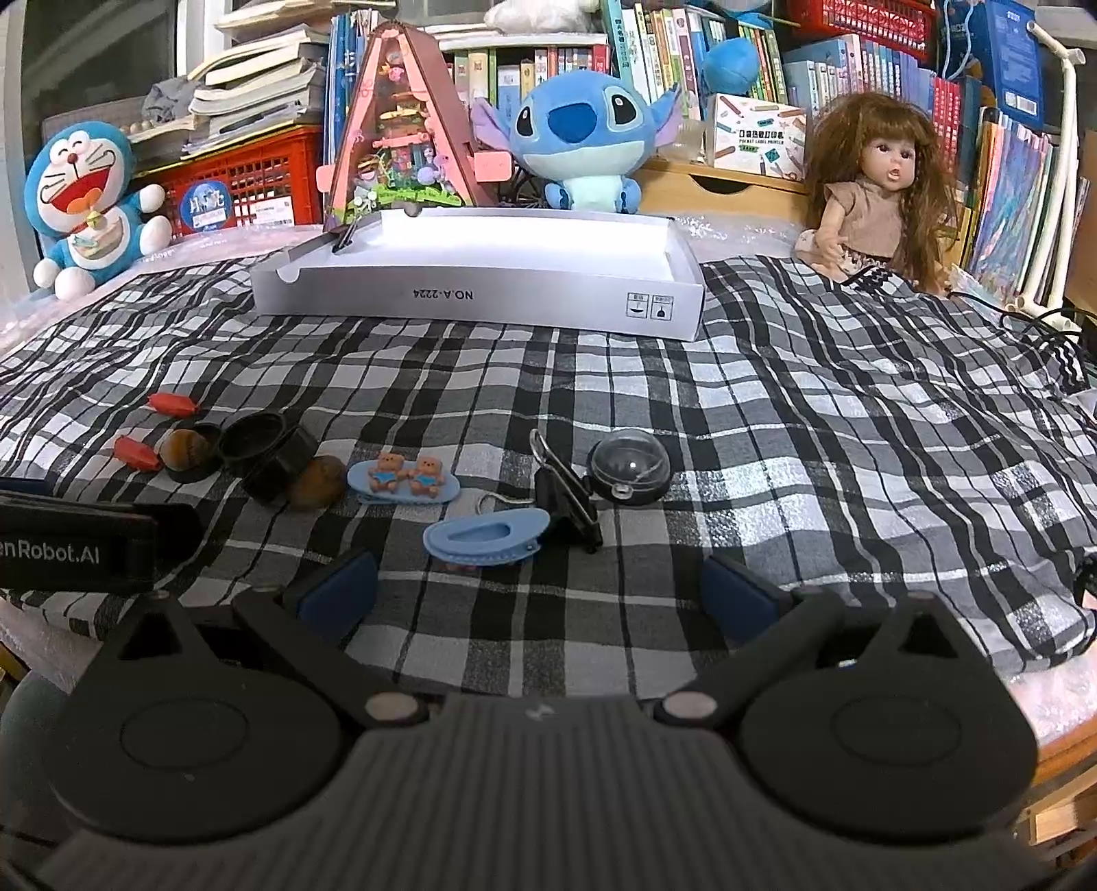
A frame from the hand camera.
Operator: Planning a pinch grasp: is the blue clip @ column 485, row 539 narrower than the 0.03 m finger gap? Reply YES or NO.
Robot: YES
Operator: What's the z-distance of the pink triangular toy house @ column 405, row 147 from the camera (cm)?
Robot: 46.3 cm
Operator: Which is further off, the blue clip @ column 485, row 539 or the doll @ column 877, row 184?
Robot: the doll
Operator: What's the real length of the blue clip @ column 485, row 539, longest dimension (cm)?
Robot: 3.7 cm
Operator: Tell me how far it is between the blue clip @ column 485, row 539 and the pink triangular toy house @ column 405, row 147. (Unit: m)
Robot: 0.473 m
